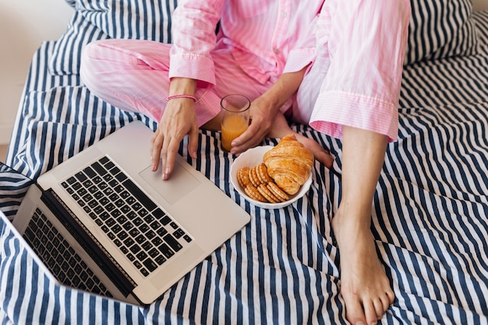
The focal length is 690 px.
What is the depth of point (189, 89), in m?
1.518
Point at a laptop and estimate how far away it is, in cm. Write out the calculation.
Pixel: (125, 220)
Endpoints: (13, 220), (249, 220)
Apparent span = 249 - 13 = 236 px
Real span ≈ 47.1 cm
Distance from the camera = focal length × real span / apparent span = 690 × 47.1 / 236 = 137.7 cm
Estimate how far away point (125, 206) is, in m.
1.403
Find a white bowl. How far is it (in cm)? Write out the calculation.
Pixel: (255, 160)
Endpoints: (235, 160), (295, 200)
Apparent span = √((295 - 235)² + (200 - 160)²) = 72 px
Real span ≈ 15.7 cm
Distance from the camera = focal length × real span / apparent span = 690 × 15.7 / 72 = 150.5 cm
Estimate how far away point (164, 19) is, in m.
1.736
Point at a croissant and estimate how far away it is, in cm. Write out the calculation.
Pixel: (288, 164)
Endpoints: (287, 135), (291, 194)
Apparent span = √((291 - 287)² + (194 - 135)²) = 59 px
Real span ≈ 12.1 cm
Distance from the camera = focal length × real span / apparent span = 690 × 12.1 / 59 = 141.5 cm
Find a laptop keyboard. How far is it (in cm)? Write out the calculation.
Pixel: (127, 214)
Endpoints: (80, 171), (172, 256)
Apparent span = √((172 - 80)² + (256 - 171)²) = 125 px
Real span ≈ 25.3 cm
Distance from the camera = focal length × real span / apparent span = 690 × 25.3 / 125 = 139.7 cm
